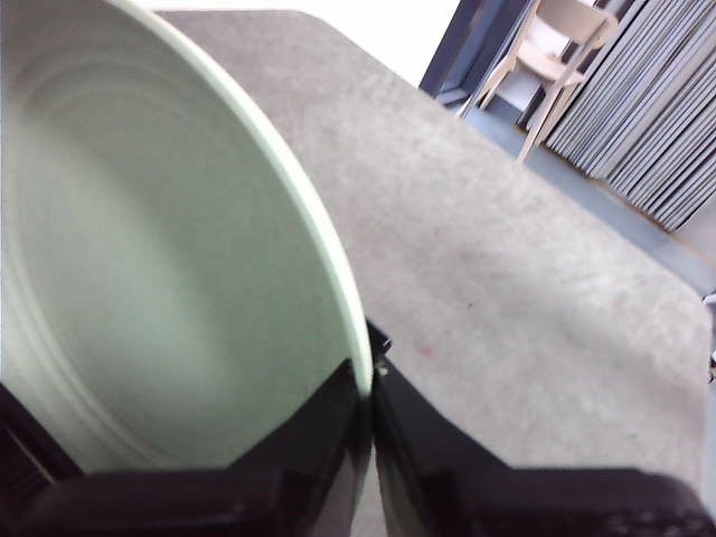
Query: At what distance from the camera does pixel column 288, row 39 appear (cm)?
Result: 73.4
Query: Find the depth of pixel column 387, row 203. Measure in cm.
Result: 54.6
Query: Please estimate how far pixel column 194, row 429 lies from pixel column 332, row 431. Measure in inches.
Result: 4.1
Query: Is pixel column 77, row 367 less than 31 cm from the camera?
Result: yes
